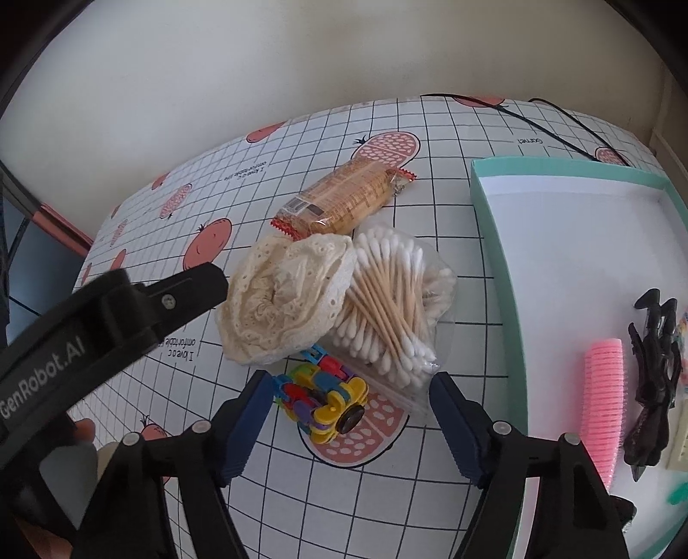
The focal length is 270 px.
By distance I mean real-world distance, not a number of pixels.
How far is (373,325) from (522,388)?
0.250ft

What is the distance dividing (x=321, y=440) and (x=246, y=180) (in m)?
0.28

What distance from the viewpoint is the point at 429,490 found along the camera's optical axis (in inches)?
4.17

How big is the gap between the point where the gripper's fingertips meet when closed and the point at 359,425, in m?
0.03

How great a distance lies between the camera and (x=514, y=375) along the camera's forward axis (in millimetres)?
106

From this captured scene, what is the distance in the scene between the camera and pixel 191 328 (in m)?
0.20

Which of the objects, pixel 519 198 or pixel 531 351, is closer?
pixel 531 351

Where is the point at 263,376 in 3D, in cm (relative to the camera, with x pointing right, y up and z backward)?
(-3.4, -2.9, -9.9)

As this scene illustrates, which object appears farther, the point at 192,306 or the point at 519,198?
the point at 519,198

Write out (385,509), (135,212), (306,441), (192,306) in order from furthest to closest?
(135,212) → (306,441) → (385,509) → (192,306)

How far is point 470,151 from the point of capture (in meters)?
0.18

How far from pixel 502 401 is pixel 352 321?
0.293 feet

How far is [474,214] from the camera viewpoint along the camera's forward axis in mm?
159

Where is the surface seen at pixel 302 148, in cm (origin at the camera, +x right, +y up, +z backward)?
(-5.0, 17.2, -25.5)

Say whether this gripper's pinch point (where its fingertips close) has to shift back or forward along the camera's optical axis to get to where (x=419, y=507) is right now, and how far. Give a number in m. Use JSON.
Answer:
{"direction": "back", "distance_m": 0.026}

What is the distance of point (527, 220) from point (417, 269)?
94 millimetres

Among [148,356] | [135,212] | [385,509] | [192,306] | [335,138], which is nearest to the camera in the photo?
[192,306]

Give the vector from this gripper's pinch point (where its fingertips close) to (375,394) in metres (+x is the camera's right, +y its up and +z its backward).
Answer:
(0.014, -0.013, -0.007)

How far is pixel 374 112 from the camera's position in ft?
0.81

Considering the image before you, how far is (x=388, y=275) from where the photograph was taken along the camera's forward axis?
129 millimetres

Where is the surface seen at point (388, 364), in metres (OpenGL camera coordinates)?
(0.019, -0.028, -0.119)

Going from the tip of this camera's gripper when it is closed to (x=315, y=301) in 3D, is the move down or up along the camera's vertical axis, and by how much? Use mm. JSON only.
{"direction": "up", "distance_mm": 37}

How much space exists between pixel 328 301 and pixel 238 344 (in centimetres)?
6.2

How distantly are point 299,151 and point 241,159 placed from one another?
102 mm

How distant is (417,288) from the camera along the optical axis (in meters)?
0.13

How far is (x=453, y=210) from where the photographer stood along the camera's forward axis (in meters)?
0.17

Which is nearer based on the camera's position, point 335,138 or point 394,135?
point 394,135
